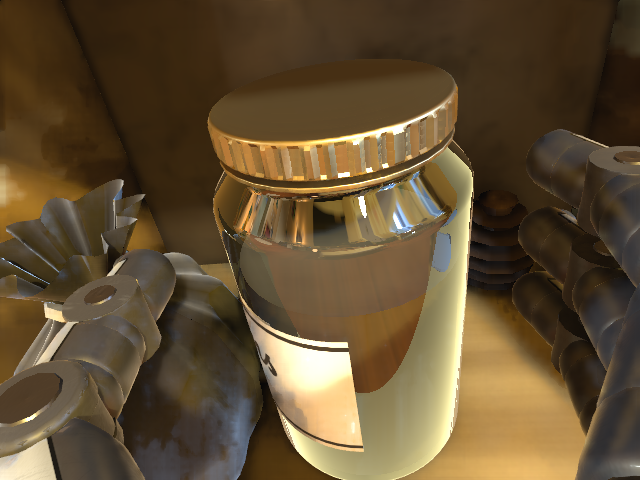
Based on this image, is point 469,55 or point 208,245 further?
point 208,245

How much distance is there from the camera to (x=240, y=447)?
18.1cm

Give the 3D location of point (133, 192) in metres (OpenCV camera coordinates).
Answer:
(-0.127, -0.032, 0.299)

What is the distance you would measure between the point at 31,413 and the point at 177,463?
0.088 metres

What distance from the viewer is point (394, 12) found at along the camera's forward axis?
23.5 cm

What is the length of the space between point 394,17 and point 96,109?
0.600 ft

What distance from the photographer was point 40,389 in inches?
3.39

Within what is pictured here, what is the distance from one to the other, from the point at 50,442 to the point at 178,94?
0.233 metres

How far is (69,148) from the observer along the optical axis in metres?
0.239

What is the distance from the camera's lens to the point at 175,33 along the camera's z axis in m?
0.248

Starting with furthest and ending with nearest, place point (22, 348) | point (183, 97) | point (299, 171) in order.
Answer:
point (183, 97) → point (22, 348) → point (299, 171)

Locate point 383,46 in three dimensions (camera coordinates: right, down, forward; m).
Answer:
(0.036, -0.108, 0.245)

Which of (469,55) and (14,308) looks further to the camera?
(469,55)

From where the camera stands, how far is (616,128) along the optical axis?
0.771 ft

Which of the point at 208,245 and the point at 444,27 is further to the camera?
the point at 208,245

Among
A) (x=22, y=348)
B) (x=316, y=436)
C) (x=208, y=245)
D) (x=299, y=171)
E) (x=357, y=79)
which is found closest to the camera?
(x=299, y=171)

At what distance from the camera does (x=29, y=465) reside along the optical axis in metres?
0.071

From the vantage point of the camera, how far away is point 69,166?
0.238 m

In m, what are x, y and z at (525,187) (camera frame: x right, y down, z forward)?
(0.136, -0.035, 0.290)

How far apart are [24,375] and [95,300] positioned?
2.5 centimetres

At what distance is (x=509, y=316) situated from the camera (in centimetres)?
26.0

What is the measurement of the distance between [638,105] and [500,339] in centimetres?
13.8

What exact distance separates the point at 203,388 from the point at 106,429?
72 millimetres
